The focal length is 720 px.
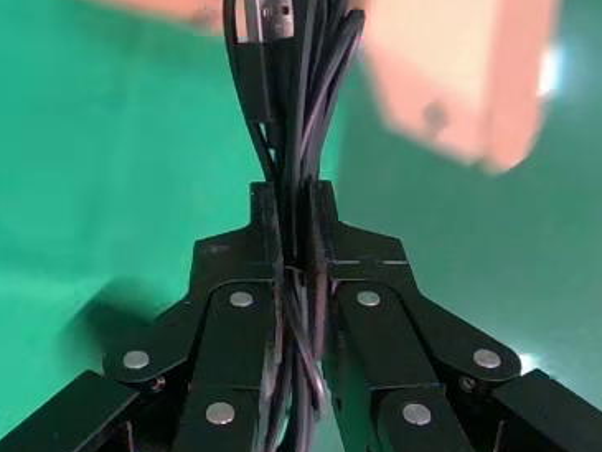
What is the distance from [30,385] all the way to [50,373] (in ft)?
0.039

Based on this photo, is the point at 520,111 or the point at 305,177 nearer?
the point at 305,177

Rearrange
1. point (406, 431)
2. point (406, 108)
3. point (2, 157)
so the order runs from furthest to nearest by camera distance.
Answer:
point (406, 108)
point (2, 157)
point (406, 431)

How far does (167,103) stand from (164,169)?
0.039m

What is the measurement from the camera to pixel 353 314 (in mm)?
112

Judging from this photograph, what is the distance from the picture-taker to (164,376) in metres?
0.099

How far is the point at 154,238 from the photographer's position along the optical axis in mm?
421

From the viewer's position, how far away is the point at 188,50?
0.425m

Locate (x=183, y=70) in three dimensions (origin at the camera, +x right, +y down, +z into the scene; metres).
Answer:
(-0.071, -0.094, 0.425)

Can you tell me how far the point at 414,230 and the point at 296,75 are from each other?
37.9 centimetres

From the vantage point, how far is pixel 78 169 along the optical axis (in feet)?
1.301

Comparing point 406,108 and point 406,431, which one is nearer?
point 406,431

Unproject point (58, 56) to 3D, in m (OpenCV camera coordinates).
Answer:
(-0.135, -0.094, 0.387)

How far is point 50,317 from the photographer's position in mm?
393

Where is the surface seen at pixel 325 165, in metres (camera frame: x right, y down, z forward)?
(0.015, -0.040, 0.475)

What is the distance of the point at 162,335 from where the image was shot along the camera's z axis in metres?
0.107

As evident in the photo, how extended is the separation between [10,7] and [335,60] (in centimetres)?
29.1

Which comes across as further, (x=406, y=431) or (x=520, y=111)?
(x=520, y=111)

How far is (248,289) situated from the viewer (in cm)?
11.9

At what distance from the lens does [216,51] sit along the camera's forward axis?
0.435 m

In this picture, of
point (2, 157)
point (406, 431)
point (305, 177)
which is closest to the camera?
point (406, 431)

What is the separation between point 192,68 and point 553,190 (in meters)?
0.312

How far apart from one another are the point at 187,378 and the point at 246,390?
1.4 cm
